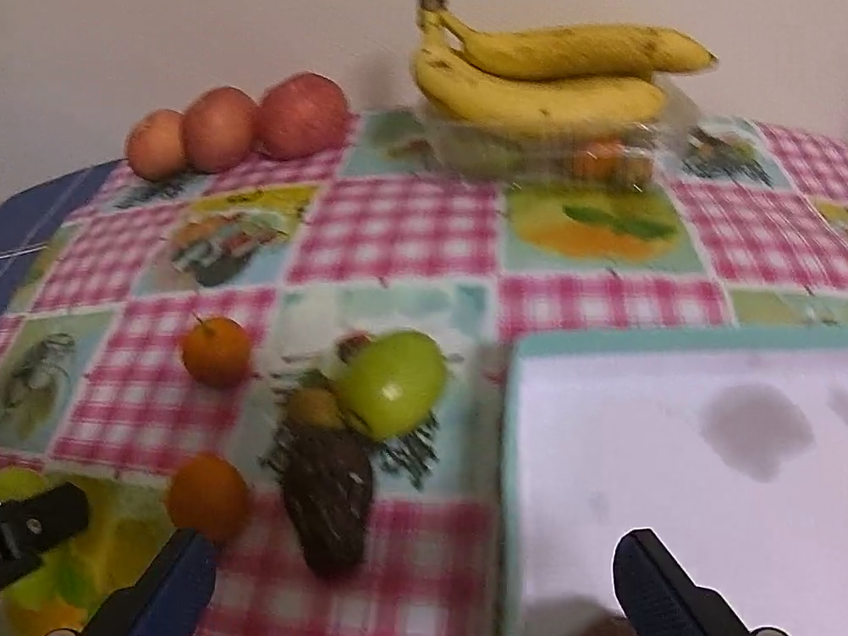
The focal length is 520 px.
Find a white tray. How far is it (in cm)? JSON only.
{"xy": [815, 472], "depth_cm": 17.3}
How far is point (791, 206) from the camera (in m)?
0.283
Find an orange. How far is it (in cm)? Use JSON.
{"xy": [208, 498], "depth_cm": 18.7}
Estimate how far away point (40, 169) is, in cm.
51.4
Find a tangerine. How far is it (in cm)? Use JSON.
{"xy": [217, 349], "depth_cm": 24.0}
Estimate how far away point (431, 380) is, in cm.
20.9
